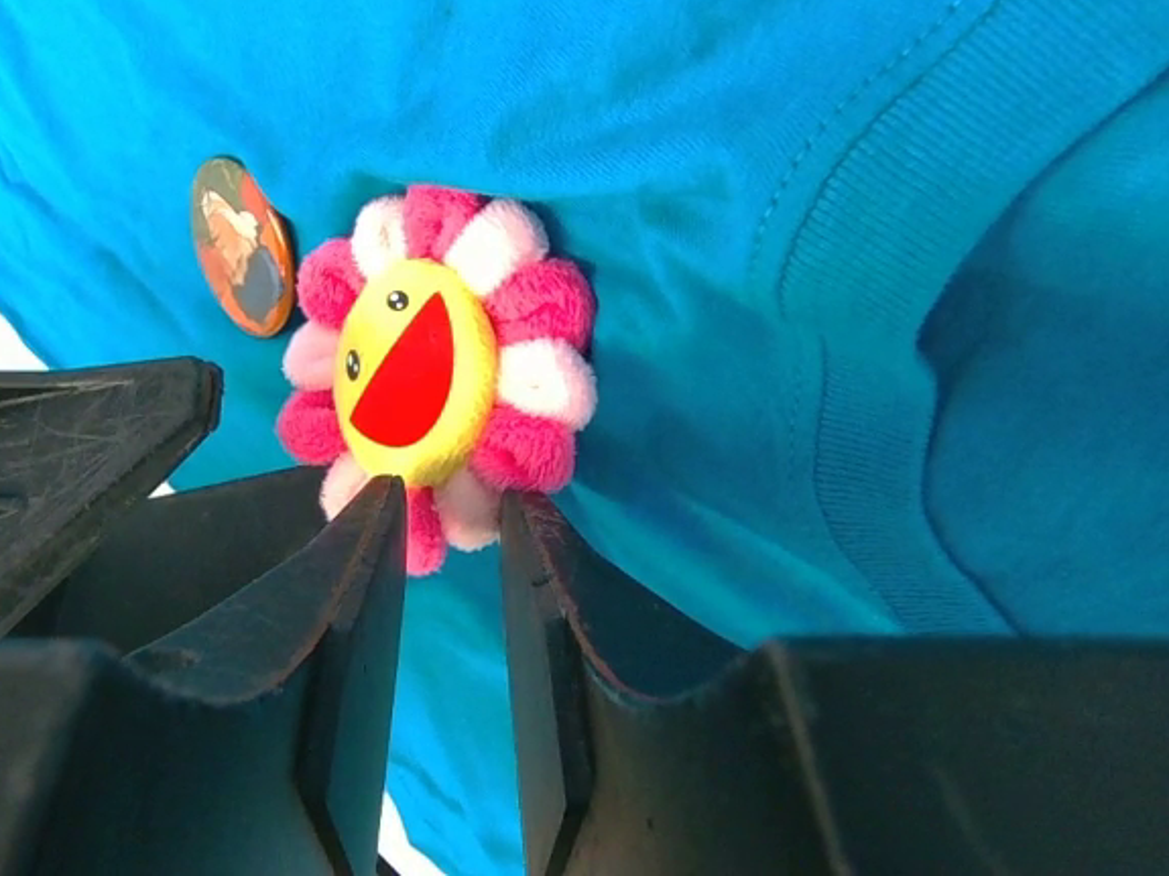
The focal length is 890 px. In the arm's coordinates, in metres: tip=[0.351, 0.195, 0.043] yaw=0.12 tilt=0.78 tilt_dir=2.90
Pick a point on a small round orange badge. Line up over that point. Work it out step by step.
Small round orange badge: at (242, 251)
Going straight down, the gripper lands at: (457, 489)
Error right in the image: about -0.090 m
Error up in the image: about 0.007 m
Image right, in the arm's axes = (cos(yaw), sin(yaw)) = (cos(0.12), sin(0.12)) = (0.993, 0.120)
Image up, in the arm's axes = (-sin(yaw), cos(yaw)) = (-0.120, 0.993)
Move = error right * image right + error up * image up = -0.090 * (0.993, 0.120) + 0.007 * (-0.120, 0.993) = (-0.090, -0.004) m
Target = tip + move = (0.351, 0.195) + (-0.090, -0.004) = (0.261, 0.191) m
Length of the move = sqrt((-0.090)^2 + (-0.004)^2) = 0.090 m
Already lined up (within 0.02 m)? 0.090 >= 0.02, so no
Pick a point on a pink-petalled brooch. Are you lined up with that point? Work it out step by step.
Pink-petalled brooch: at (434, 366)
Going straight down, the gripper lands at: (457, 489)
Error right in the image: about -0.011 m
Error up in the image: about 0.018 m
Image right, in the arm's axes = (cos(yaw), sin(yaw)) = (cos(0.12), sin(0.12)) = (0.993, 0.120)
Image up, in the arm's axes = (-sin(yaw), cos(yaw)) = (-0.120, 0.993)
Move = error right * image right + error up * image up = -0.011 * (0.993, 0.120) + 0.018 * (-0.120, 0.993) = (-0.013, 0.017) m
Target = tip + move = (0.351, 0.195) + (-0.013, 0.017) = (0.338, 0.212) m
Length of the move = sqrt((-0.013)^2 + 0.017^2) = 0.021 m
Lined up (within 0.02 m)? 0.021 >= 0.02, so no
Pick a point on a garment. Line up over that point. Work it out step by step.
Garment: at (913, 145)
Going straight down, the gripper lands at: (457, 489)
Error right in the image: about 0.048 m
Error up in the image: about 0.067 m
Image right, in the arm's axes = (cos(yaw), sin(yaw)) = (cos(0.12), sin(0.12)) = (0.993, 0.120)
Image up, in the arm's axes = (-sin(yaw), cos(yaw)) = (-0.120, 0.993)
Move = error right * image right + error up * image up = 0.048 * (0.993, 0.120) + 0.067 * (-0.120, 0.993) = (0.040, 0.072) m
Target = tip + move = (0.351, 0.195) + (0.040, 0.072) = (0.391, 0.267) m
Length of the move = sqrt(0.040^2 + 0.072^2) = 0.082 m
Already lined up (within 0.02 m)? 0.082 >= 0.02, so no
